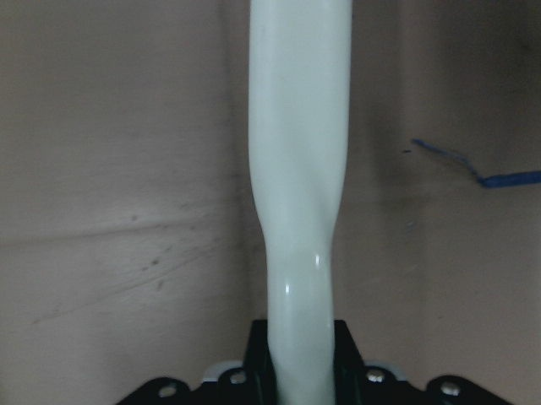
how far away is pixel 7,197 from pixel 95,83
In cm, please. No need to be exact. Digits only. 12
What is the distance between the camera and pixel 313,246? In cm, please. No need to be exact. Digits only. 14
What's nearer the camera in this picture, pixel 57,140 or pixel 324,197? pixel 324,197
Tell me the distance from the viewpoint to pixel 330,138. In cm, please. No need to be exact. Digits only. 15
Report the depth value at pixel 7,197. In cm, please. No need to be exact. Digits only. 32
